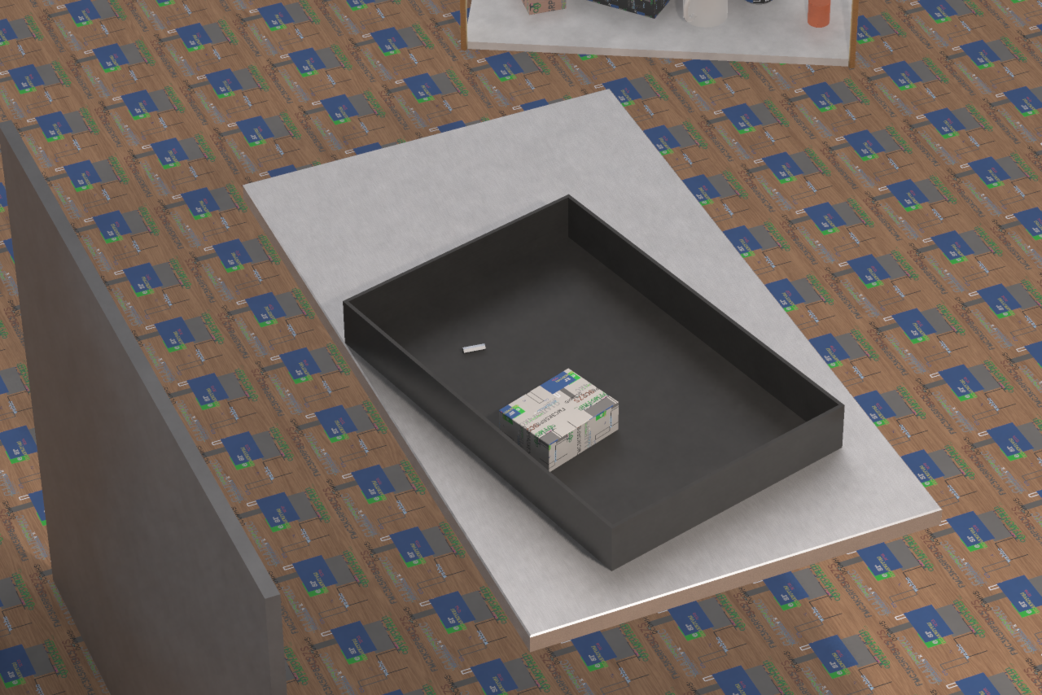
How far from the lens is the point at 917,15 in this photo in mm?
7016

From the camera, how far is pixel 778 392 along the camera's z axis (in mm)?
5091

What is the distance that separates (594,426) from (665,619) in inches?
31.71

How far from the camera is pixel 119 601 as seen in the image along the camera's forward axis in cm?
536.5

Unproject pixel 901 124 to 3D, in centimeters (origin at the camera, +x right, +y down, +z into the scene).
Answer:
(69.2, -40.6, 674.7)

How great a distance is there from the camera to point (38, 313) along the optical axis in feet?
17.57

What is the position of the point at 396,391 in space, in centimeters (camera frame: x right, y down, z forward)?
(-17.2, 6.1, 512.5)

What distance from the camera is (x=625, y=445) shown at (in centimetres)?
502.9

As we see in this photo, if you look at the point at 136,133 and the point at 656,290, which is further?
the point at 136,133

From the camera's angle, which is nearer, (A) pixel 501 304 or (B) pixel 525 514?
(B) pixel 525 514

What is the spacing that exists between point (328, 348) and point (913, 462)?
3.311 ft

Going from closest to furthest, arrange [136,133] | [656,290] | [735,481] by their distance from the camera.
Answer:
[735,481] → [656,290] → [136,133]

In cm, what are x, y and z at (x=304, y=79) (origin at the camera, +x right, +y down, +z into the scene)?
(-40.2, -49.7, 687.3)

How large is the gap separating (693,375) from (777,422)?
5.93 inches

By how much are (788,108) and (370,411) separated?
44.27 inches

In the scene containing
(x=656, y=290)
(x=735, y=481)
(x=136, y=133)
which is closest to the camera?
(x=735, y=481)

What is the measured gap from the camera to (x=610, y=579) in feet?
15.84

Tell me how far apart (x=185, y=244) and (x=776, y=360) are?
1716mm

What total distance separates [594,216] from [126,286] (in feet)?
4.42

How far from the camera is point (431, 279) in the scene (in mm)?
5247

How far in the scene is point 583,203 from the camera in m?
5.46

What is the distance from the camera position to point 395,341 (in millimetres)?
5092
